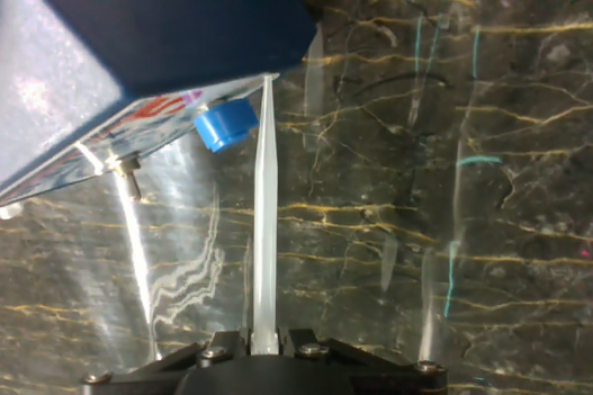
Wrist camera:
- Give your best guess for how wide the small blue knob is. Report lengths in metres.
- roughly 0.016 m
- How far does the small blue knob lie from the point of view of this shot in metres?
- roughly 0.202 m
- Roughly how long would you say the small blue knob is in metres?
- roughly 0.024 m
